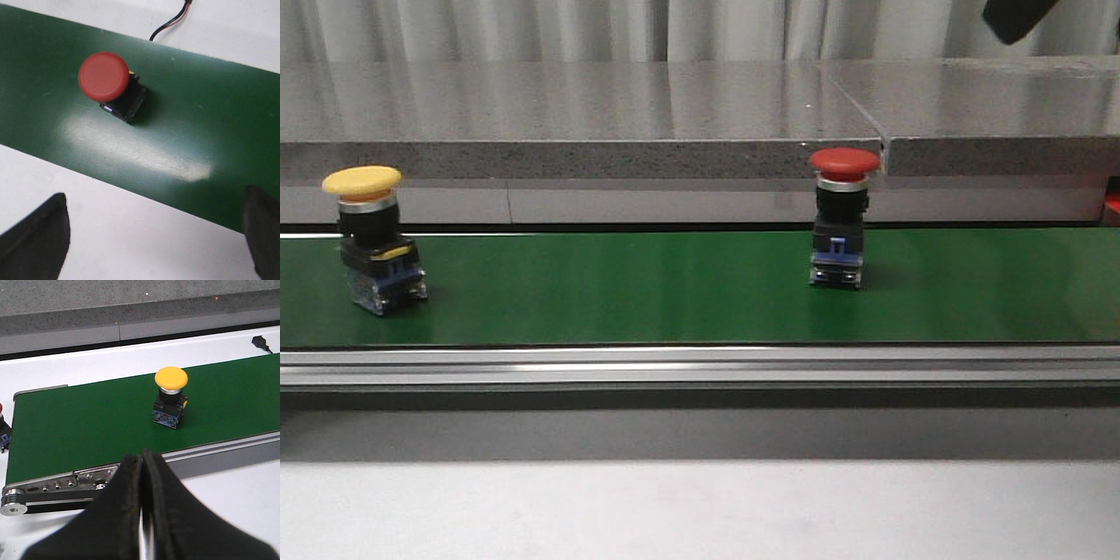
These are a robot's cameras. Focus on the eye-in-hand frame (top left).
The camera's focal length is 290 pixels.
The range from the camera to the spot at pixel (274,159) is 24.7 centimeters.
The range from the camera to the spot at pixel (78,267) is 33.8 centimeters.
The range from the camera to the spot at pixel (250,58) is 33.3 centimeters.
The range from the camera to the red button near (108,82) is 18.0 centimeters.
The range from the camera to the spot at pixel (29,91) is 30.2 centimeters.
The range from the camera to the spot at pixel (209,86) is 26.7 centimeters.
